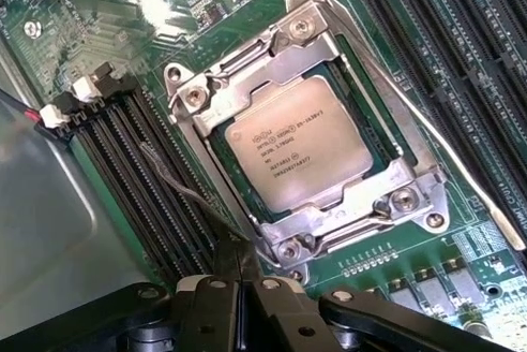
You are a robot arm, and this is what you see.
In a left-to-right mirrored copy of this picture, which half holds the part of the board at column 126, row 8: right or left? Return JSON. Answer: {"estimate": "right"}
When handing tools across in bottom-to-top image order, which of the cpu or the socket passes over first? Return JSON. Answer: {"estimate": "the cpu"}
